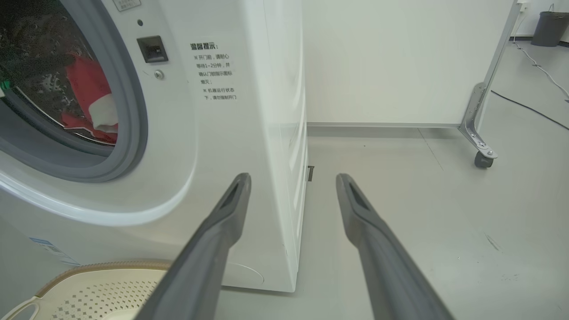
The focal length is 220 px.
Of the pair the small caster at pixel 482,159 and point 41,159, the one farther out is the small caster at pixel 482,159.
In this image, the depth of the white partition panel at pixel 400,62 is roughly 67.0 cm.
Judging by eye, point 124,114 is 23.0 cm from the camera.
The camera depth at the angled metal leg at pixel 475,120 is 74.6 cm.
The nearer to the camera, of point 328,114 and point 173,79, is point 173,79.
Measured in 3D, the distance from the small caster at pixel 482,159 to the angled metal leg at pixel 475,120 is 16.3 cm.
As for point 143,193 and point 434,217, the farther away is point 434,217.
